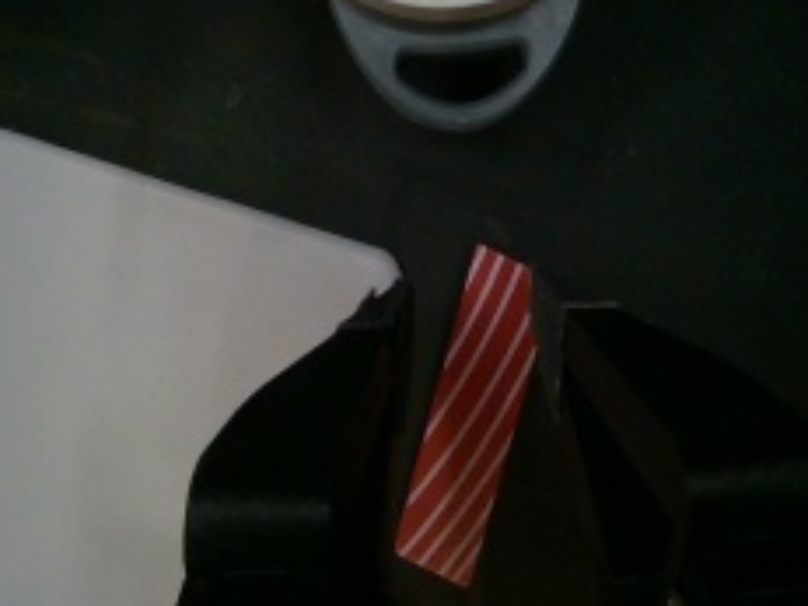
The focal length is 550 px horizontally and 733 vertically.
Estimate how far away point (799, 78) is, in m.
0.162
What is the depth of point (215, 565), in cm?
7.3
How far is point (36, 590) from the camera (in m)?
0.174
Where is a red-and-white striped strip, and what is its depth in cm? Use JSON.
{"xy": [463, 436], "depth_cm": 16.3}
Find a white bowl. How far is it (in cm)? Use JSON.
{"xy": [445, 40], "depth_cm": 12.1}
